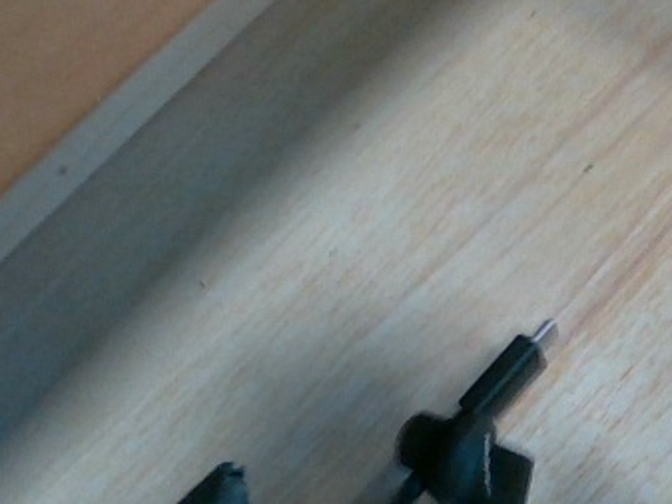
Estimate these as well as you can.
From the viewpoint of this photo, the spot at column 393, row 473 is 18 cm away.
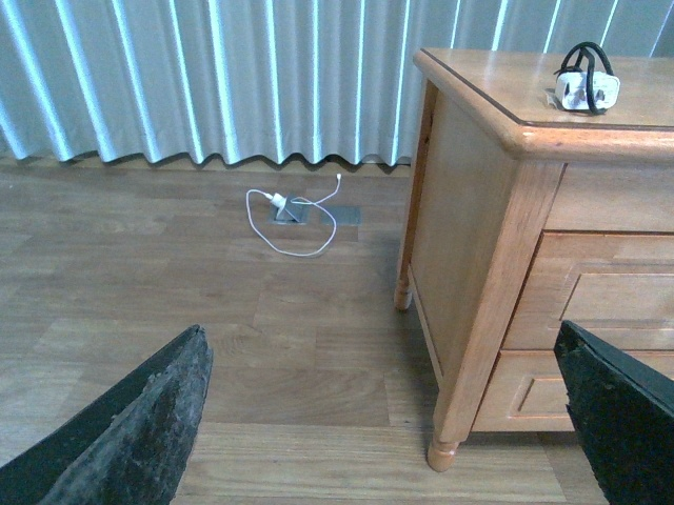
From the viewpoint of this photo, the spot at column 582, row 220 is 36 cm away.
